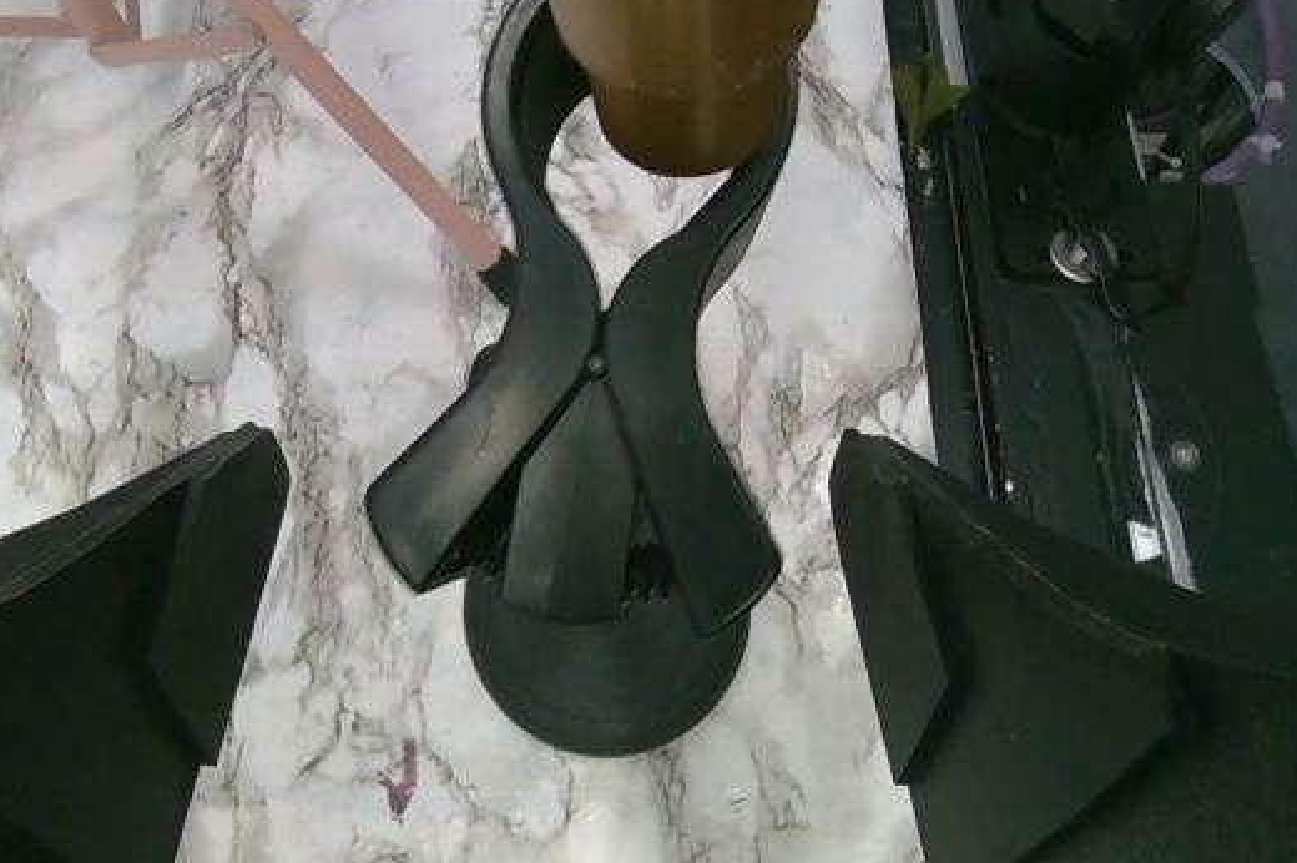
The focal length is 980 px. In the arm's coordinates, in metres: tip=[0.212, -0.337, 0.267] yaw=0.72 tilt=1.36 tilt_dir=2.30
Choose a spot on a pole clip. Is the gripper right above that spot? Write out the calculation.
Pole clip: at (604, 350)
Spot straight below the gripper: (555, 460)
Gap right in the image ≈ 0.008 m
Gap up in the image ≈ 0.004 m
Image right, in the arm's axes = (cos(yaw), sin(yaw)) = (cos(0.72), sin(0.72)) = (0.752, 0.659)
Image up, in the arm's axes = (-sin(yaw), cos(yaw)) = (-0.659, 0.752)
Move = gap right × image right + gap up × image up = 0.008 × (0.752, 0.659) + 0.004 × (-0.659, 0.752) = (0.003, 0.008) m
Target = tip + move = (0.212, -0.337) + (0.003, 0.008) = (0.215, -0.329) m
Length of the move = √(0.003² + 0.008²) = 0.009 m
Lined up (within 0.02 m)? 0.009 < 0.02, so yes
